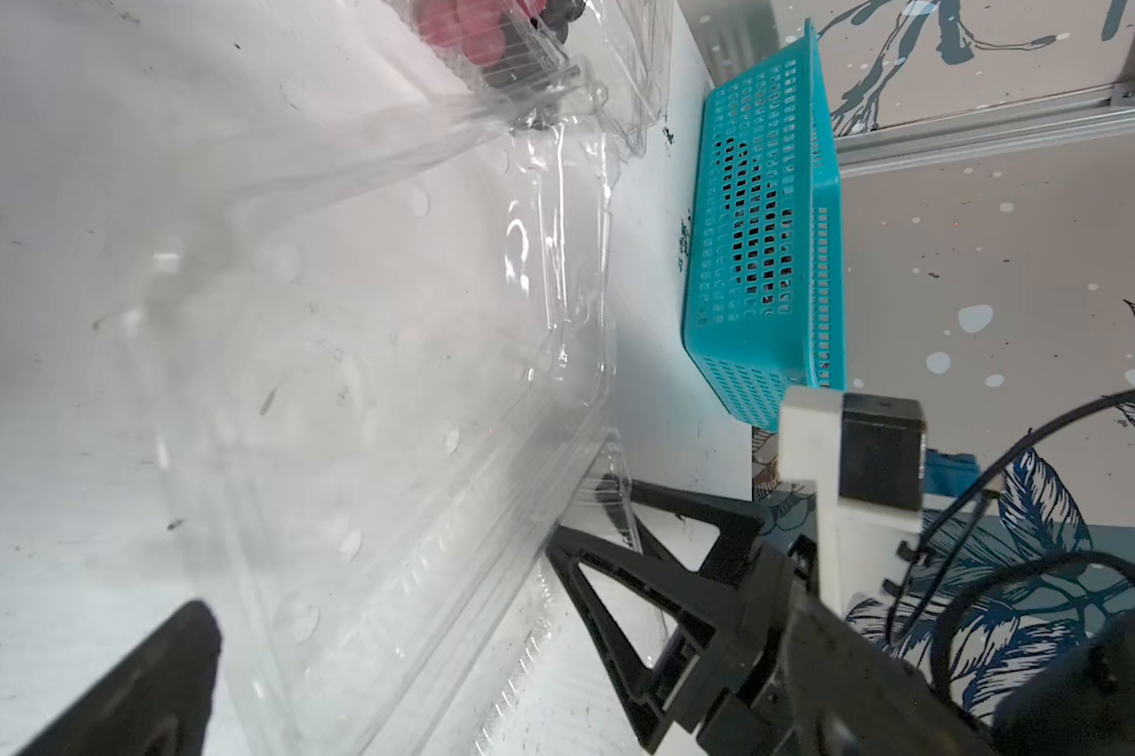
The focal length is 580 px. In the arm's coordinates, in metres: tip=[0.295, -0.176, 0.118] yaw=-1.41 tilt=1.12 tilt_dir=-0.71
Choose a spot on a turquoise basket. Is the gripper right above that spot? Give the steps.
Turquoise basket: pixel (763, 281)
Where the gripper would land: (160, 538)
Error right in the picture ≈ 0.421 m
Error up in the picture ≈ 0.112 m
Picture right, in the arm's axes = (cos(yaw), sin(yaw)) = (cos(-1.41), sin(-1.41)) = (0.160, -0.987)
Picture up, in the arm's axes = (-sin(yaw), cos(yaw)) = (0.987, 0.160)
Move = error right · picture right + error up · picture up = 0.421 · (0.160, -0.987) + 0.112 · (0.987, 0.160) = (0.178, -0.398) m
Target = tip + move = (0.295, -0.176) + (0.178, -0.398) = (0.473, -0.574) m
Length of the move = √(0.178² + (-0.398)²) = 0.436 m
Lined up (within 0.02 m)? 0.436 ≥ 0.02, so no
